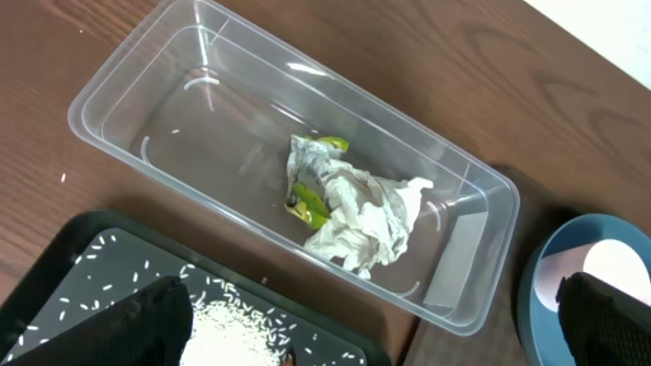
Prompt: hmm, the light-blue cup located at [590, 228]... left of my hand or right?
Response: For the light-blue cup located at [590, 228], it's right.

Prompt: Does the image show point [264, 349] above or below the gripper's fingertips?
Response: In the image, point [264, 349] is below the gripper's fingertips.

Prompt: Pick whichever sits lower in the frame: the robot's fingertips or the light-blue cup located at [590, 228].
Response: The robot's fingertips are lower in the frame.

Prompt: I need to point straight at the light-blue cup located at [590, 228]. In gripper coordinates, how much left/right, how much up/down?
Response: It's 0.235 metres to the right and 0.196 metres down in the gripper's frame.

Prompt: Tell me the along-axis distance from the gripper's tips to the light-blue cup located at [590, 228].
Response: 0.290 metres from the fingertips.

